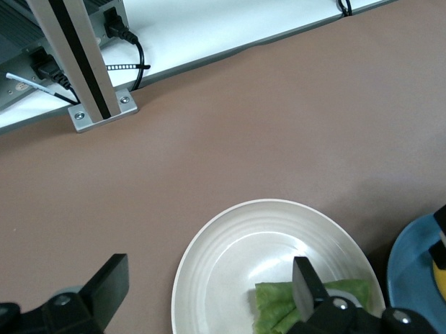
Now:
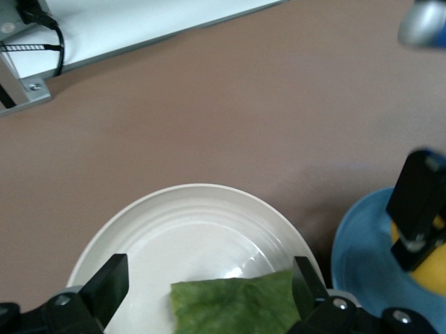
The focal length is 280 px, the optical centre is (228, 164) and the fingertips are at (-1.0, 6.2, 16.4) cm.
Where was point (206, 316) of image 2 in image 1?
[281, 311]
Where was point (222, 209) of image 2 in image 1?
[290, 221]
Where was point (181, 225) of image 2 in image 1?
[257, 233]
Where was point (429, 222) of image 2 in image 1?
out of view
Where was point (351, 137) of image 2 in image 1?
[405, 157]
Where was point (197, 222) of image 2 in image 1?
[269, 232]
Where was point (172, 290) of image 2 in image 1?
[256, 289]
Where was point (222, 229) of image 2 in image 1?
[289, 238]
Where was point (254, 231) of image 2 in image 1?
[318, 242]
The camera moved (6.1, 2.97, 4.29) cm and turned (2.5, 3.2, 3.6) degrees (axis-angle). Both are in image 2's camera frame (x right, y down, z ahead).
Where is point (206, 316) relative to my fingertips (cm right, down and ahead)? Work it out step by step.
Same point in image 1: (281, 311)
Lens distortion: small
Without the rotation = (281, 311) rotated by (-2.5, -3.2, -3.6) degrees = (276, 322)
Shift in x = 276 - 206 = 70 px
Pixels from centre = 276 - 228 = 48 px
Depth = (focal length * move right - pixels from centre * move ahead) / shift = (280 * 6.1 - 48 * 4.29) / 70 = (1708 - 205.92) / 70 = 1502.08 / 70 = 21.5 cm
Right of the camera = (x - centre x) * depth / focal length = (206 - 228) * 21.5 / 280 = -1.7 cm
Down from the camera = (y - centre y) * depth / focal length = (316 - 164) * 21.5 / 280 = 11.7 cm
From the fingertips = (right, down, depth) - fingertips = (-1.7, 11.7, 21.5) - (-1.0, 6.2, 16.4) = (-0.7, 5.5, 5.1) cm
Between the fingers? no
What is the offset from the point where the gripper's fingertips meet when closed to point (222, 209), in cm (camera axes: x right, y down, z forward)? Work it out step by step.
Same point in image 1: (290, 221)
Lens distortion: small
Without the rotation = (290, 221) rotated by (-2.5, -3.2, -3.6) degrees = (278, 230)
Shift in x = 278 - 222 = 56 px
Pixels from centre = 278 - 228 = 50 px
Depth = (focal length * move right - pixels from centre * move ahead) / shift = (280 * 6.1 - 50 * 4.29) / 56 = (1708 - 214.5) / 56 = 1493.5 / 56 = 26.7 cm
Right of the camera = (x - centre x) * depth / focal length = (222 - 228) * 26.7 / 280 = -0.6 cm
Down from the camera = (y - centre y) * depth / focal length = (209 - 164) * 26.7 / 280 = 4.3 cm
From the fingertips = (right, down, depth) - fingertips = (-0.6, 4.3, 26.7) - (-1.0, 6.2, 16.4) = (0.4, -1.9, 10.3) cm
Between the fingers? no
